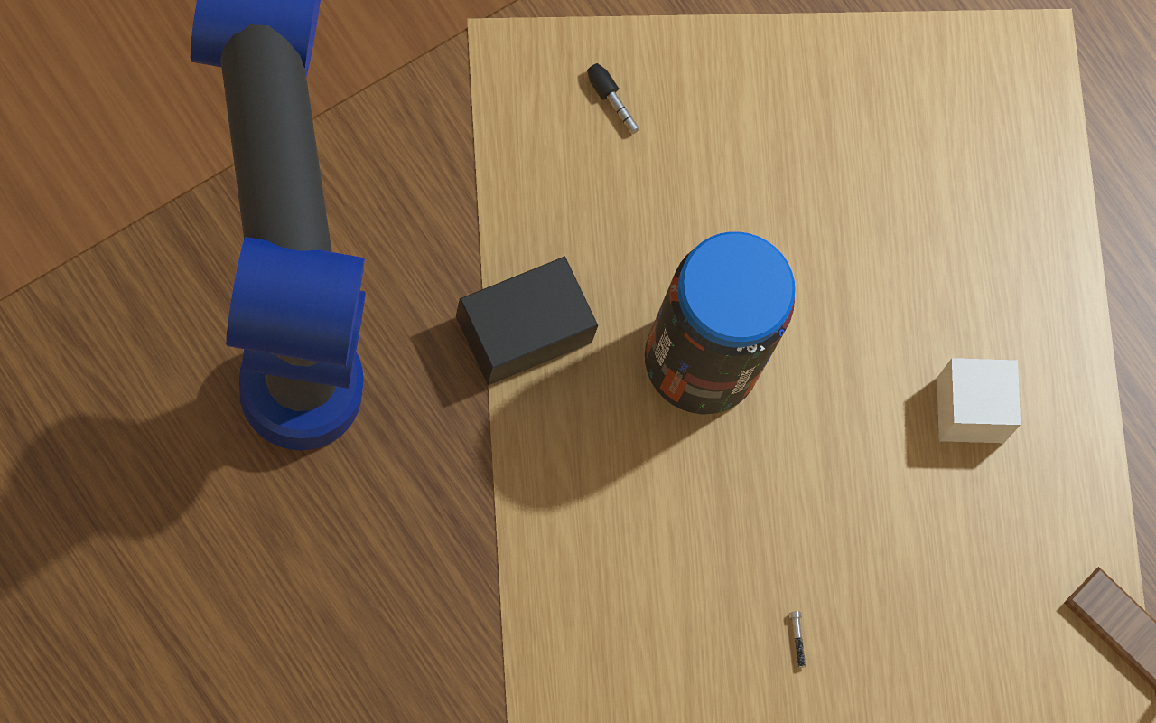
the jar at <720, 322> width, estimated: 0.07 m
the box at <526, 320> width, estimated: 0.08 m
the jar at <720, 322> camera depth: 1.68 m
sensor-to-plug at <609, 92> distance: 1.86 m
